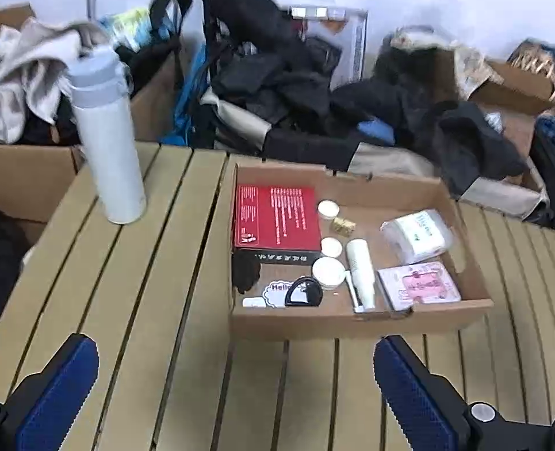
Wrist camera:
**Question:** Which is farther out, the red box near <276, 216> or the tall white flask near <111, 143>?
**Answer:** the red box

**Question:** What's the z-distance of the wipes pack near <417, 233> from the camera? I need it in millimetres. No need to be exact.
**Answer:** 452 millimeters

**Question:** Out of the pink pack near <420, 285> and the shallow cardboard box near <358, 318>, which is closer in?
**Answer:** the shallow cardboard box

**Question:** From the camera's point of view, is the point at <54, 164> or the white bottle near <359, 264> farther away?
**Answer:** the point at <54, 164>

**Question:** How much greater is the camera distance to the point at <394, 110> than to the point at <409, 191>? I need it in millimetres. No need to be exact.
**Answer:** 260 millimeters

